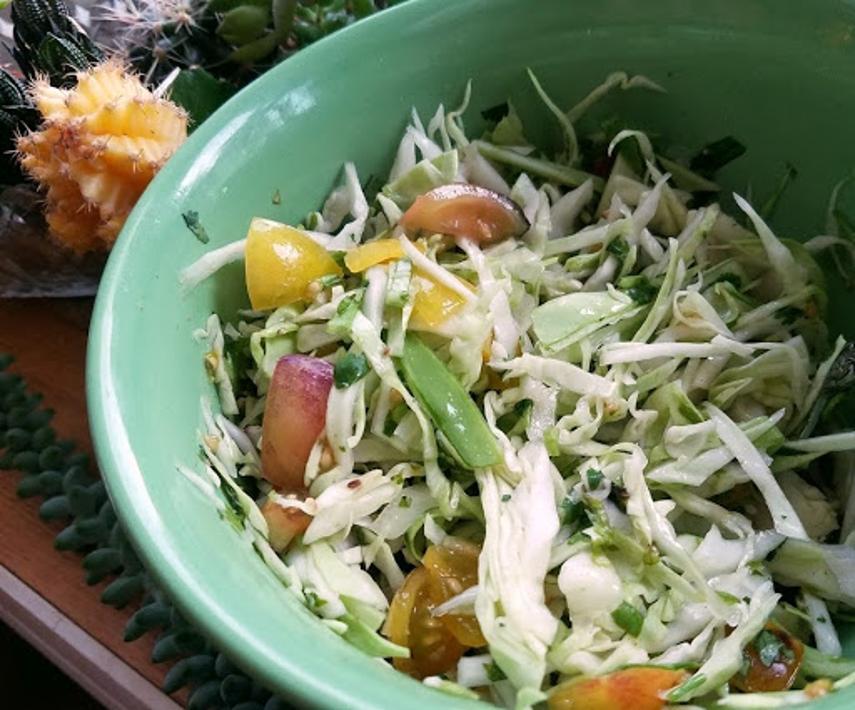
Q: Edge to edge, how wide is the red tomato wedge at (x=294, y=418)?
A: 15 millimeters
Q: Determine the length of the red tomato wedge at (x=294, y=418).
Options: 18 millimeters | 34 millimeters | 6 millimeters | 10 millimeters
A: 34 millimeters
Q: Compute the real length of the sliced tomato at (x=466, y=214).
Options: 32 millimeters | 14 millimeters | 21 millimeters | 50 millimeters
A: 32 millimeters
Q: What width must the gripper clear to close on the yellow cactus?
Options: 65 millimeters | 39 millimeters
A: 39 millimeters
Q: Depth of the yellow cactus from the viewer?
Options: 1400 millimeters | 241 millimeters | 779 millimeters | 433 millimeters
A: 433 millimeters
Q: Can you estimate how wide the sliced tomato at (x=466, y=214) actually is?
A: 14 millimeters
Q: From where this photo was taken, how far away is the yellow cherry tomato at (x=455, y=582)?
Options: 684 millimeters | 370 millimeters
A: 370 millimeters
